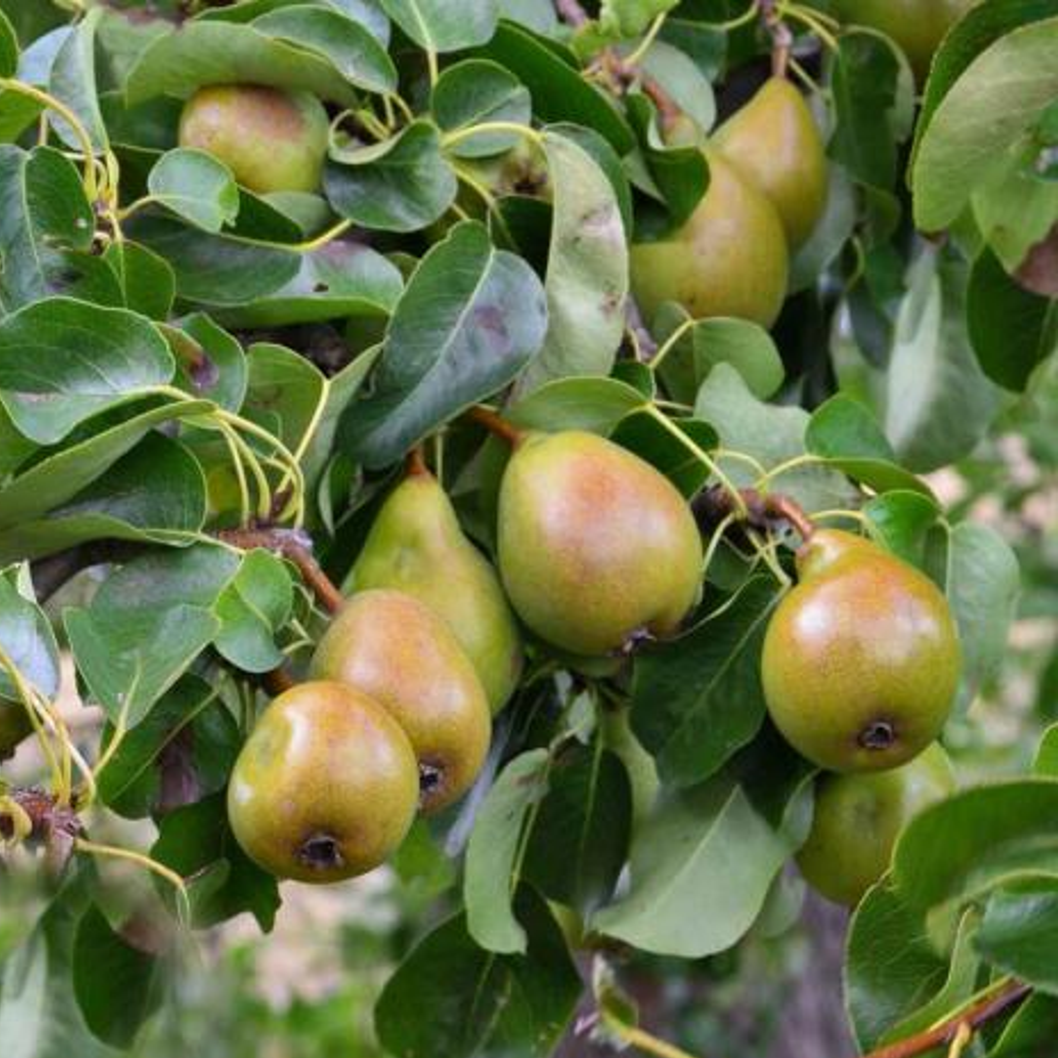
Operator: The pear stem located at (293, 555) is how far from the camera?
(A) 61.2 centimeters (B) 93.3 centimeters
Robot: (B) 93.3 centimeters
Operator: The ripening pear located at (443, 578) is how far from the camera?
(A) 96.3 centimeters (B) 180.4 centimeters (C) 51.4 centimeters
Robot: (A) 96.3 centimeters
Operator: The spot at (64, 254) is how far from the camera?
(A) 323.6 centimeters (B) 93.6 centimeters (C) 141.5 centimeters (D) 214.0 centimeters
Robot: (B) 93.6 centimeters
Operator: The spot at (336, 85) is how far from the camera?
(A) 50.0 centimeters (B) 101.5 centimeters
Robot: (B) 101.5 centimeters
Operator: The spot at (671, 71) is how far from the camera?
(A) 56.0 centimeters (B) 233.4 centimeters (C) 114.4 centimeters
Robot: (C) 114.4 centimeters
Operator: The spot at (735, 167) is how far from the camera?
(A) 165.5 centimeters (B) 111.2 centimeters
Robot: (B) 111.2 centimeters
